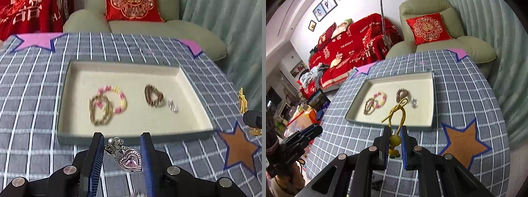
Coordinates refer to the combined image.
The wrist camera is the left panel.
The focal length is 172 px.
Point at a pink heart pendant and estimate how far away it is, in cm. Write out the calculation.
Position in the image: (130, 158)
Edges: (118, 165), (130, 148)
Size in pixels = sqrt((130 - 118)**2 + (165 - 148)**2) = 21 px
Physical size ~ 1.6 cm
Distance = focal length * physical size / size in pixels = 172 * 1.6 / 21 = 13.1 cm
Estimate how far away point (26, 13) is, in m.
0.78
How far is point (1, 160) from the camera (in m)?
0.22
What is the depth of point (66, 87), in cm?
34.5
